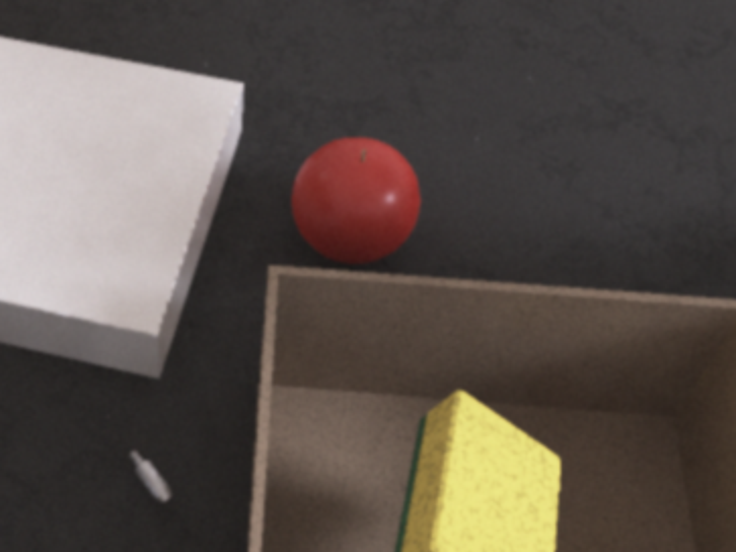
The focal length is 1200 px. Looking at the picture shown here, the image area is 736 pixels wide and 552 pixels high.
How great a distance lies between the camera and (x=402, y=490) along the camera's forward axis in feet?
2.348

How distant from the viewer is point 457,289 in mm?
663

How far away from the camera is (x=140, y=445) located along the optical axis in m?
0.714

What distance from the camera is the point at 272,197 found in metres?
0.841

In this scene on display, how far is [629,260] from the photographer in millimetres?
843

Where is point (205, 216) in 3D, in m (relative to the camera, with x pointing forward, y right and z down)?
(0.793, -0.108, -0.040)

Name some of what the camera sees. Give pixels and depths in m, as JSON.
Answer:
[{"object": "box", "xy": [59, 203], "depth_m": 0.753}, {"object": "sponge", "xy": [475, 512], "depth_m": 0.582}]

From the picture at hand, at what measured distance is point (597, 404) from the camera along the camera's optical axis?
0.759 m

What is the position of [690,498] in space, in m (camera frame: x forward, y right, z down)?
(0.731, 0.185, 0.129)

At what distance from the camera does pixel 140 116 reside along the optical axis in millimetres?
805

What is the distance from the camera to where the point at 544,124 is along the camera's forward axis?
911mm
